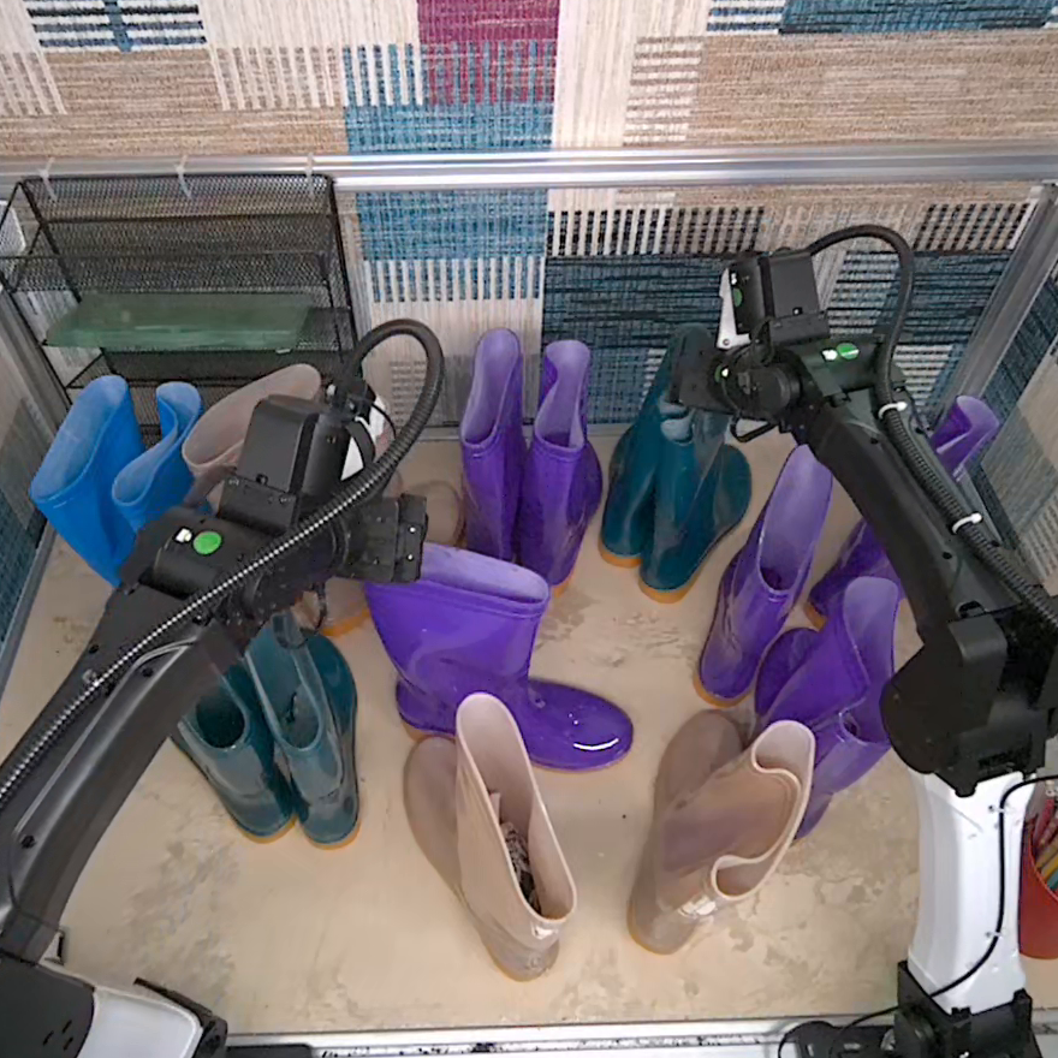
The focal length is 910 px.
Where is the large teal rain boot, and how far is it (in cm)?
(316, 741), 66.3 cm
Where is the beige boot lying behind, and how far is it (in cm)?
(753, 792), 65.3 cm
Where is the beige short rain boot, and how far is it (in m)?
(475, 788), 0.639 m
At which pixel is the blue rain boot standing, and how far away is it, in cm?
(90, 450), 84.4 cm
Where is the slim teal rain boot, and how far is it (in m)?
(235, 747), 0.663 m
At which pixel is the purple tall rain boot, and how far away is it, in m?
(493, 449), 0.864 m
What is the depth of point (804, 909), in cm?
84.2
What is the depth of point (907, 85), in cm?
91.5
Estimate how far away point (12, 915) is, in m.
0.405
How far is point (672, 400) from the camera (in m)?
0.839
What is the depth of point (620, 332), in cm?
116.5
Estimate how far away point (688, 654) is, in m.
1.011
